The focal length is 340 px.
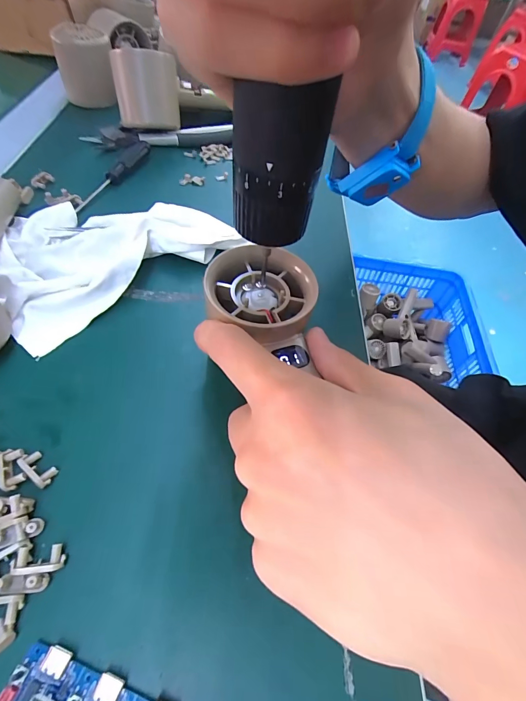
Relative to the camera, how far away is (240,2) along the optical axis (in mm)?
78

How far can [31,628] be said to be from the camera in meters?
0.130

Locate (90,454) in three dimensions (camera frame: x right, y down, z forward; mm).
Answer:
(-87, 52, 169)

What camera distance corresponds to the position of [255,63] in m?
0.089

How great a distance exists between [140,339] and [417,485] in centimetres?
17.1

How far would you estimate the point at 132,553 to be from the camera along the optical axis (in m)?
0.153

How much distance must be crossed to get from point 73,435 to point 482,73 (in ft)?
7.646

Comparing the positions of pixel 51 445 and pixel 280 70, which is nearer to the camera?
pixel 280 70

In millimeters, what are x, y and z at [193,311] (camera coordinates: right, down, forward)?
(-47, -26, 227)

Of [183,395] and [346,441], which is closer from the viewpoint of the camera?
[346,441]

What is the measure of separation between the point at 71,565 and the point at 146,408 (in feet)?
0.249

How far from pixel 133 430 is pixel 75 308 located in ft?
0.292

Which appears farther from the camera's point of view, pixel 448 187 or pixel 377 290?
pixel 377 290

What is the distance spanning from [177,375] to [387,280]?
34.87 inches

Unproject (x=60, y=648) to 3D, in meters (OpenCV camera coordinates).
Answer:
(-0.076, 0.112, 0.125)

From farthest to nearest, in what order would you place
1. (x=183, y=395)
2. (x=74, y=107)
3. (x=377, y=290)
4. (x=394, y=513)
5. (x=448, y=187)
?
1. (x=377, y=290)
2. (x=74, y=107)
3. (x=448, y=187)
4. (x=183, y=395)
5. (x=394, y=513)

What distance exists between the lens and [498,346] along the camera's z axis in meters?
1.198

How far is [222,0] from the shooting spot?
7.9 cm

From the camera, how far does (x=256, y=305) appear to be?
177 mm

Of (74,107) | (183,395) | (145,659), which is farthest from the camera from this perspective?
(74,107)

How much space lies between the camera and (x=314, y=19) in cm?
7.9

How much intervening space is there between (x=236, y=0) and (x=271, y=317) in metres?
0.112

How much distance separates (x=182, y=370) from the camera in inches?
7.97
